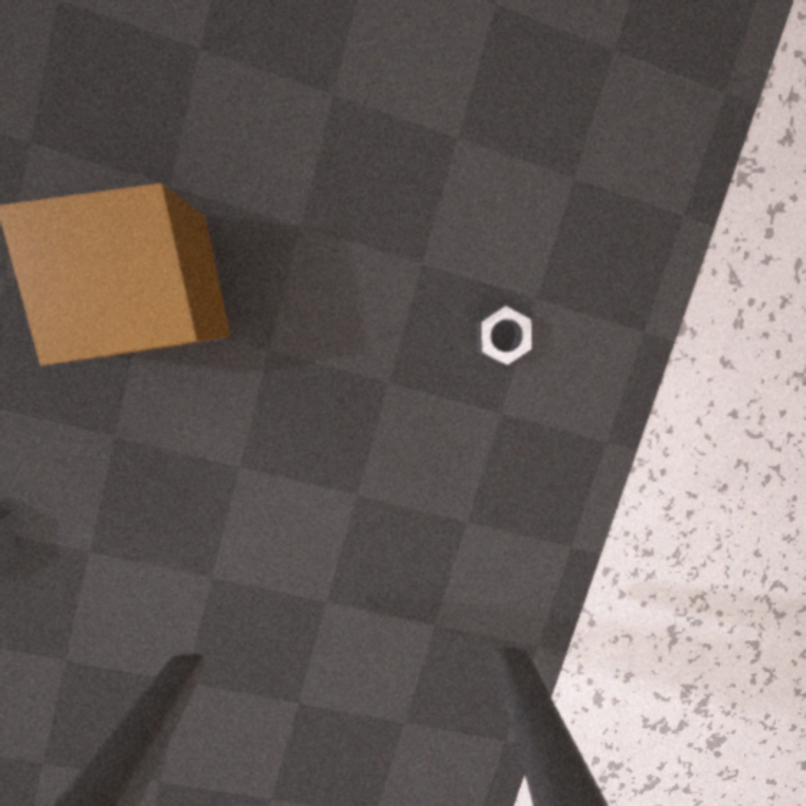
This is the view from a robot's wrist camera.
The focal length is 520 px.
| hand lateral shift for the block at (x=114, y=272) (centimetres) | 4.5 to the left |
| the nut at (x=518, y=341) lateral side vs the fingertips | right |
| the nut at (x=518, y=341) forward distance from tips along the gripper's axis (centimetres) | 3.9 |
| left-right and up-down from the gripper axis to the spot at (x=445, y=182) (centimetres) | 2.3 to the right / 10.5 up |
| lateral and vertical gripper move to the spot at (x=300, y=458) (centimetres) | 1.6 to the left / 3.3 up |
| jaw alignment to the spot at (x=551, y=141) (centimetres) | 5.0 to the right / 11.5 up |
